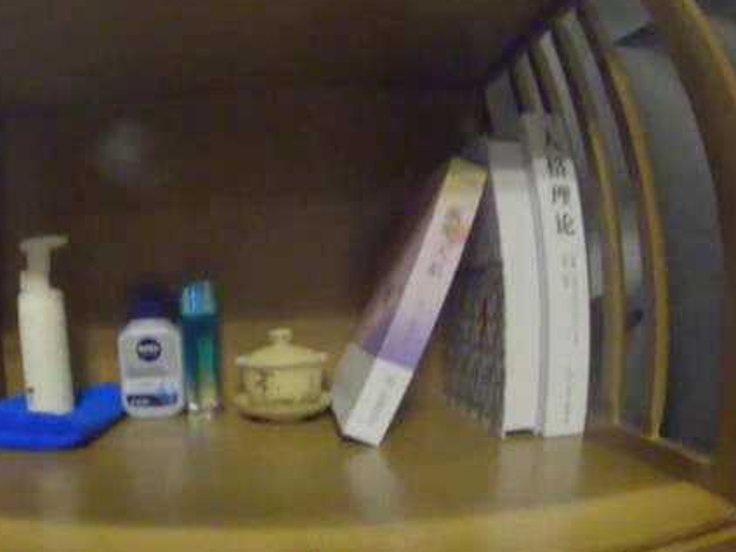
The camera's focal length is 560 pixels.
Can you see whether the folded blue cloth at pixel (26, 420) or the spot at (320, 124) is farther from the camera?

spot at (320, 124)

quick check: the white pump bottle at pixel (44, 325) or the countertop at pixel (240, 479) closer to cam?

countertop

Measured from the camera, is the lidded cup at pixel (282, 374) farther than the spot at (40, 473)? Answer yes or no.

yes

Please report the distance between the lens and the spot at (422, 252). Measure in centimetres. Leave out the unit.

40.1

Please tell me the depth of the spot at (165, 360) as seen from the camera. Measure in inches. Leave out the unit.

18.7

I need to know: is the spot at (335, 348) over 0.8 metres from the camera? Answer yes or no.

no

